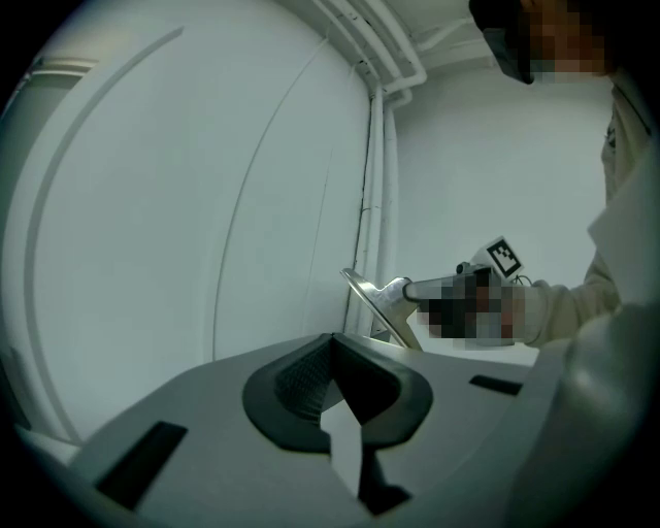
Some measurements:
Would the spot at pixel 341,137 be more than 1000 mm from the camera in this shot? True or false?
False
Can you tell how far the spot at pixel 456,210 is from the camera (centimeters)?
78.5 cm.
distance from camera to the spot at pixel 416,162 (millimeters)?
Looks like 983 mm.
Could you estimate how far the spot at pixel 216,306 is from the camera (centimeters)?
Maybe 31.0 cm.
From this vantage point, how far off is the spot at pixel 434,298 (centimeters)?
I'd say 19.6 cm.
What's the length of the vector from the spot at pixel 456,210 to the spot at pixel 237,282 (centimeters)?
That's roughly 115.7 cm.
